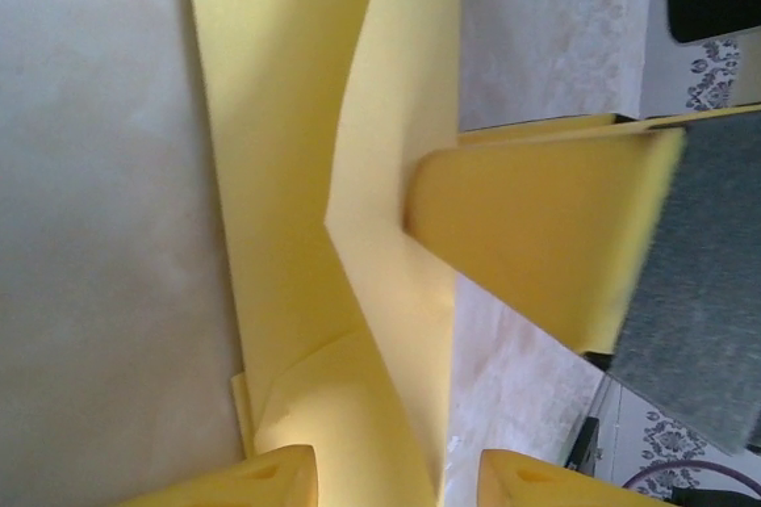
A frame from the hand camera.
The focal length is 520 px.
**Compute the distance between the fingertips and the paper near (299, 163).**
2.3 inches

